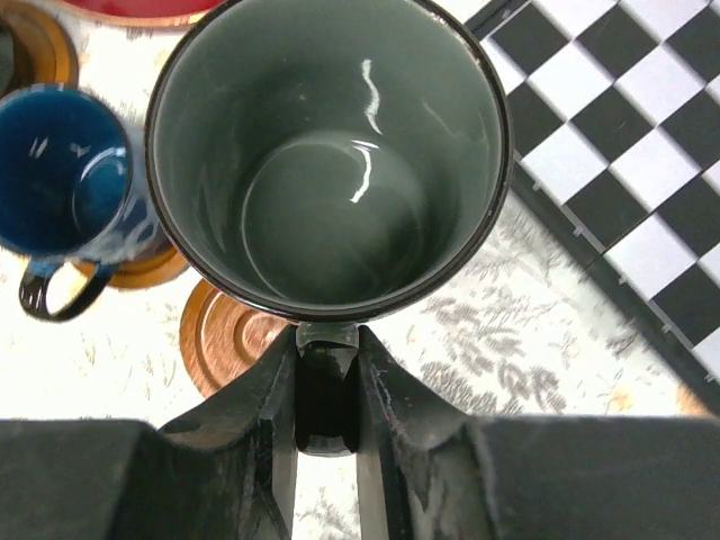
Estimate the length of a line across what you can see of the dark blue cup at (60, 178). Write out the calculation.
True span: about 10.9 cm
Edges: (15, 92), (111, 275)
Span in the image = sqrt((111 - 15)^2 + (275 - 92)^2) = 207 px
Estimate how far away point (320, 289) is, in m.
0.153
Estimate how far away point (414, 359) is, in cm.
30.8
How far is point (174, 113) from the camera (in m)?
0.122
